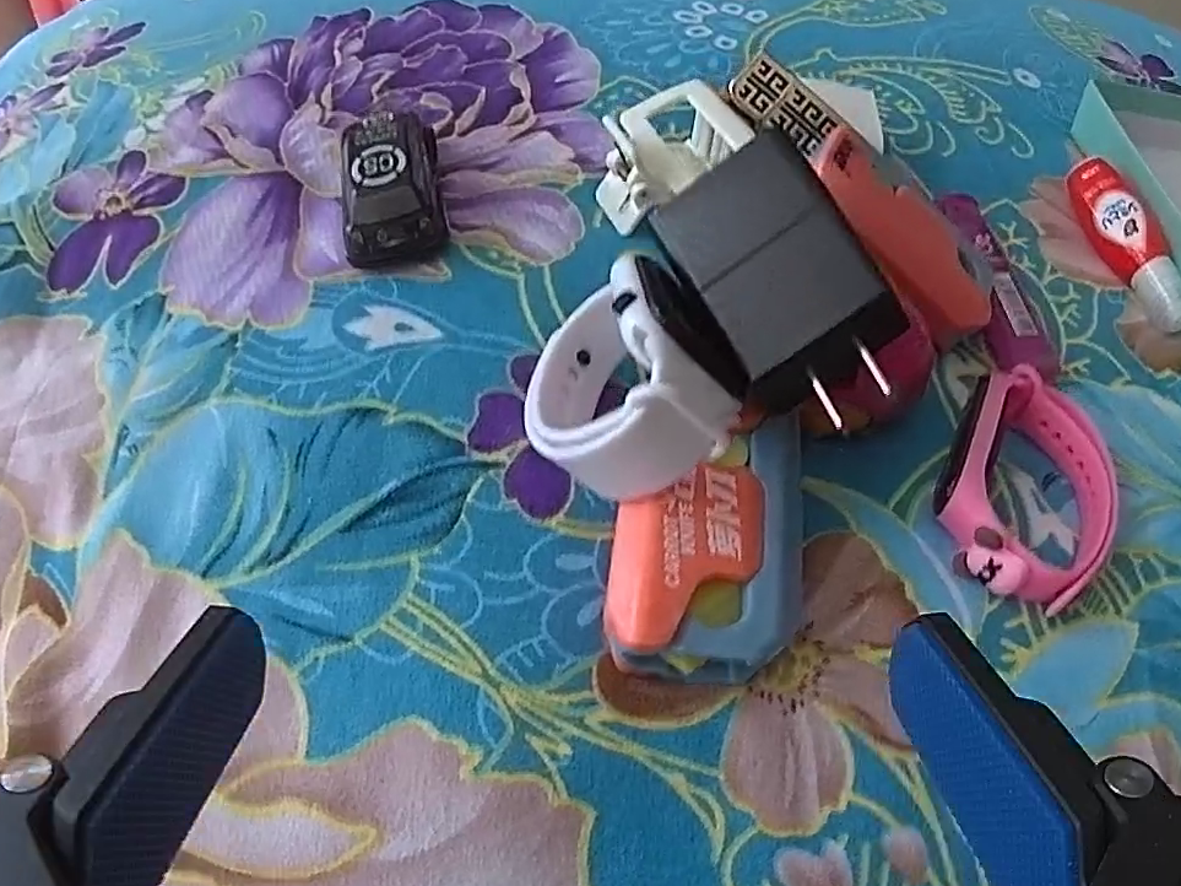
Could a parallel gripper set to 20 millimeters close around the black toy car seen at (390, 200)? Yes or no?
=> no
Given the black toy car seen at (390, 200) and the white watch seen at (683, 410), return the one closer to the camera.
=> white watch
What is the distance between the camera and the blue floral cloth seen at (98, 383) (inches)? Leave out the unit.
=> 7.8
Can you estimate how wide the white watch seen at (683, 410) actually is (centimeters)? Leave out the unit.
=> 4.0
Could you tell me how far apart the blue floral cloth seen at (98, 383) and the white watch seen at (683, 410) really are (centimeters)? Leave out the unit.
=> 17.4
